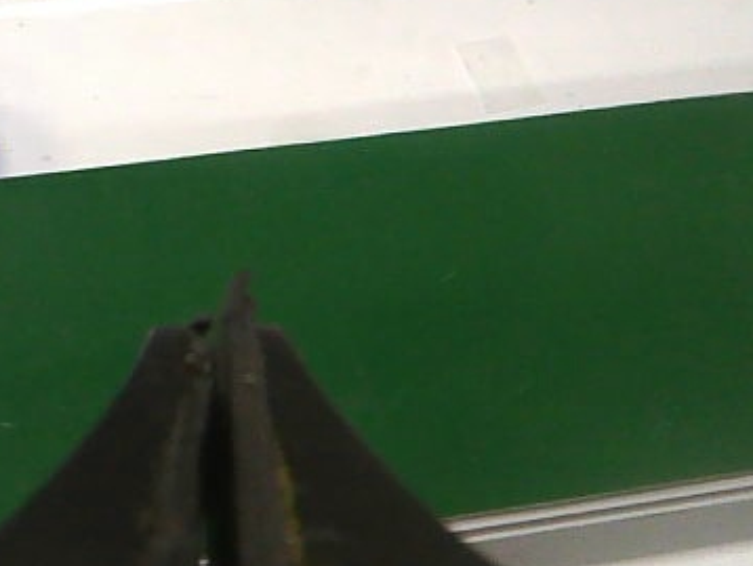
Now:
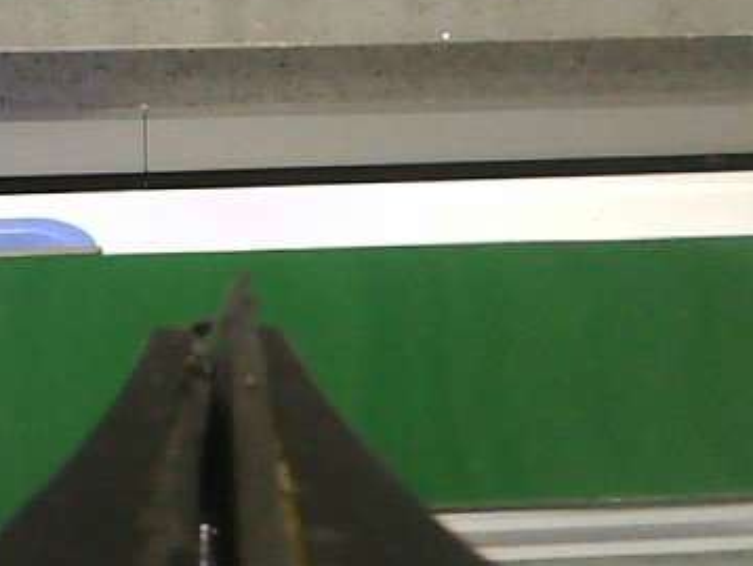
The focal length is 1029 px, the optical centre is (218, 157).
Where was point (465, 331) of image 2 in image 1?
[393, 267]
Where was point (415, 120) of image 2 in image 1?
out of view
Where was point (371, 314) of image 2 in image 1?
[291, 250]
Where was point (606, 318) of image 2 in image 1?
[542, 236]
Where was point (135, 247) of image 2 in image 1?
[23, 77]
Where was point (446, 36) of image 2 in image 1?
out of view
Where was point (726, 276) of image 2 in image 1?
[671, 160]
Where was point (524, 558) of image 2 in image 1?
hidden
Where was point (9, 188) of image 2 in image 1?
out of view
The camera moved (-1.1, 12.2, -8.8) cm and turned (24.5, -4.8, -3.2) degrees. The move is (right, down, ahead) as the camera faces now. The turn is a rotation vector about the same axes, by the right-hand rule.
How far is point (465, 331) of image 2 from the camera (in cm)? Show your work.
Match in image 1: (393, 267)
Lens distortion: small
Without the rotation = (393, 267) rotated by (-24.5, 4.8, 3.2) degrees = (499, 788)
Parallax in y = 788 - 331 = 457 px
Pixels from centre = 788 - 157 = 631 px
Depth = (focal length × move down - pixels from centre × move ahead) / parallax = (1029 × 12.2 - 631 × (-8.8)) / 457 = (12553.8 - (-5552.8)) / 457 = 18106.6 / 457 = 39.6 cm
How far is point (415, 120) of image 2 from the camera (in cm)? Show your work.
Match in image 1: out of view, so can't triangulate
Estimated depth ≈ 62.6 cm
